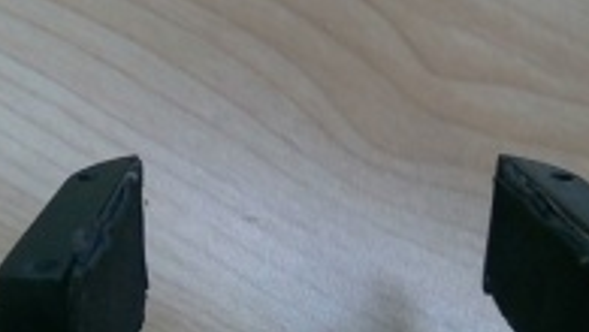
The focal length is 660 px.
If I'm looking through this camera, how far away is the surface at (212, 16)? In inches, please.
6.3
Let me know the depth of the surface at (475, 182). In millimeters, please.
148
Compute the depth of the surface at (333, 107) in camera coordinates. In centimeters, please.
15.2
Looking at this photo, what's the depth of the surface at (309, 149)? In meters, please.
0.148
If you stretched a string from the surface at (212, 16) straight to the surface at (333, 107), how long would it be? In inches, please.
1.5
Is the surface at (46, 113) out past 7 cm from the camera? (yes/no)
Yes.
